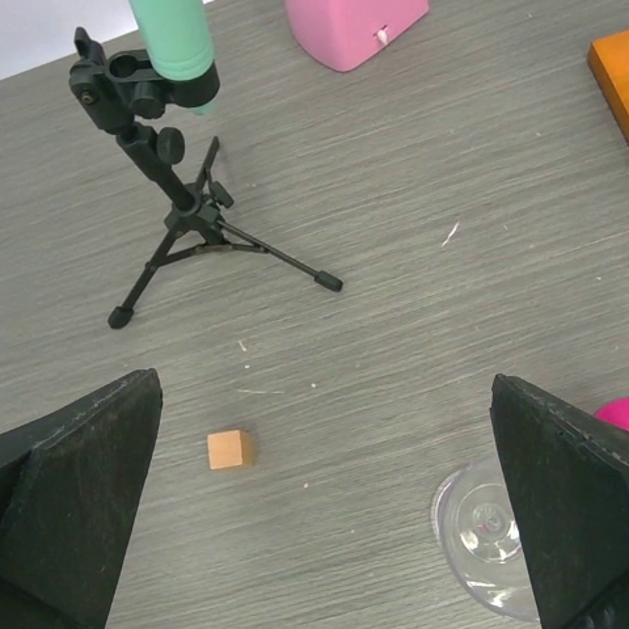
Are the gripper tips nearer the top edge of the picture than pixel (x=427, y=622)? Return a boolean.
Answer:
true
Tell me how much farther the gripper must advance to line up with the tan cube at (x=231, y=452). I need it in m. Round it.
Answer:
about 0.10m
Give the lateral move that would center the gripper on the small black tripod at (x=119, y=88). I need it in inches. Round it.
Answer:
4in left
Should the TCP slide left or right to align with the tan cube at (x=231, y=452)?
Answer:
left
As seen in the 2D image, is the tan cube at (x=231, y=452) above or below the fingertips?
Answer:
below
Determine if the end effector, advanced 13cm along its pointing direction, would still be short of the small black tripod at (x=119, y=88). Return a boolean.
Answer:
true
